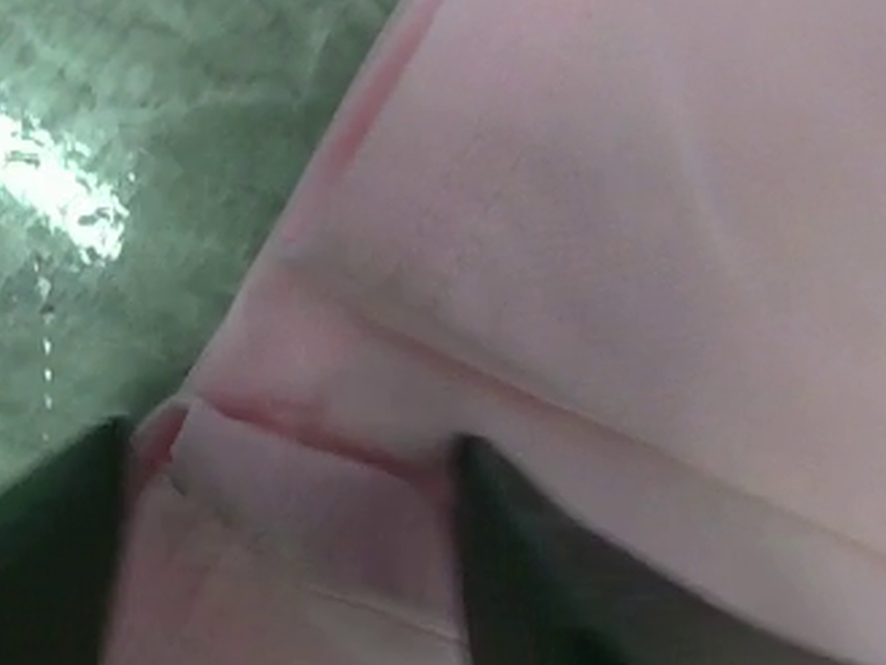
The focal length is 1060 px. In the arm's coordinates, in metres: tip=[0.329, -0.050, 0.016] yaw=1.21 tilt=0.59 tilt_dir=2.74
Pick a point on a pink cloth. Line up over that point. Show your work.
Pink cloth: at (750, 187)
Spot straight below the gripper: (288, 447)
Offset right in the picture ≈ 0.063 m
Offset up in the picture ≈ 0.038 m
Picture right, in the arm's axes = (cos(yaw), sin(yaw)) = (cos(1.21), sin(1.21)) = (0.353, 0.936)
Picture up, in the arm's axes = (-sin(yaw), cos(yaw)) = (-0.936, 0.353)
Move = offset right × picture right + offset up × picture up = 0.063 × (0.353, 0.936) + 0.038 × (-0.936, 0.353) = (-0.013, 0.072) m
Target = tip + move = (0.329, -0.050) + (-0.013, 0.072) = (0.316, 0.022) m
Length of the move = √((-0.013)² + 0.072²) = 0.073 m
Lined up already (within 0.02 m)? 0.073 ≥ 0.02, so no
